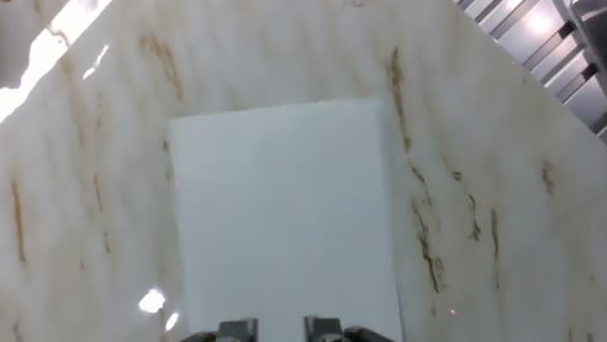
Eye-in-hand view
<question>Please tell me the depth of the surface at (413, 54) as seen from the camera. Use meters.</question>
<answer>It's 0.515 m away.</answer>
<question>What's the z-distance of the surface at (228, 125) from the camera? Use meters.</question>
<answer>Maybe 0.545 m.</answer>
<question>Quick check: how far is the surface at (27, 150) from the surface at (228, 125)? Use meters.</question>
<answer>Around 0.220 m.</answer>
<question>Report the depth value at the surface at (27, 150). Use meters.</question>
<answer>About 0.580 m from the camera.</answer>
